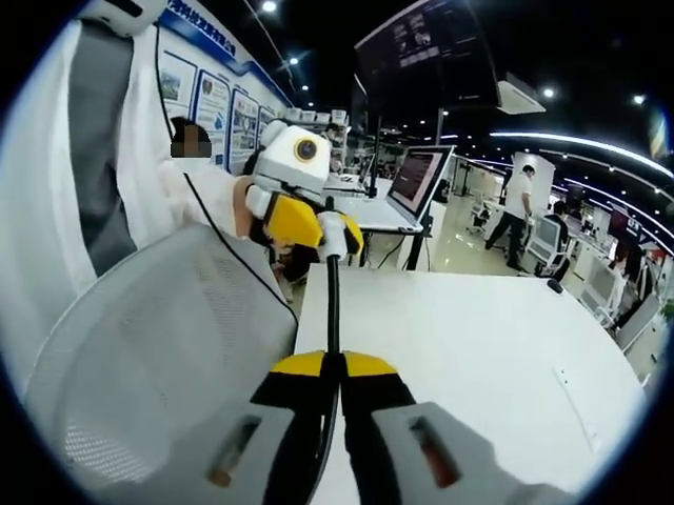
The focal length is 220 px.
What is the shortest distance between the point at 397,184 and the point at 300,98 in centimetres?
457.9

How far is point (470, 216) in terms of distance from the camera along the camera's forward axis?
161.63 inches

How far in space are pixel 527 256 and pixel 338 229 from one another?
12.029ft

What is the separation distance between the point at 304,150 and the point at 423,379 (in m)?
0.38

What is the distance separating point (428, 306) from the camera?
0.49m

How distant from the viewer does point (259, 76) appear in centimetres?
234.2

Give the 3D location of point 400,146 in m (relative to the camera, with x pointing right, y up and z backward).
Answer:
(1.467, 2.435, -4.542)

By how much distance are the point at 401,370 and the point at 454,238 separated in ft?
11.90

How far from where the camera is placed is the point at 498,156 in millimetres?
4225

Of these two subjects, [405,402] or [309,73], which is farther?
[309,73]

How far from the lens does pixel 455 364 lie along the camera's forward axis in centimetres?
32.9

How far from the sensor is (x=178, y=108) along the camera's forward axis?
3.653 ft

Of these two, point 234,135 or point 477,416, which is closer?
point 477,416

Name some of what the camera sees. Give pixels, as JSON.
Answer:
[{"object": "black cable", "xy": [332, 306]}, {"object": "little white cable gland", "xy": [332, 233]}]

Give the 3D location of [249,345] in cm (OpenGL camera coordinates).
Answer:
(-11.9, -12.6, -26.4)

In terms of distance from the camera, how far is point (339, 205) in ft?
2.35

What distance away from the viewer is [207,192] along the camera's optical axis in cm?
24.1

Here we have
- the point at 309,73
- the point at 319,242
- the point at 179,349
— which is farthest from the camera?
the point at 309,73
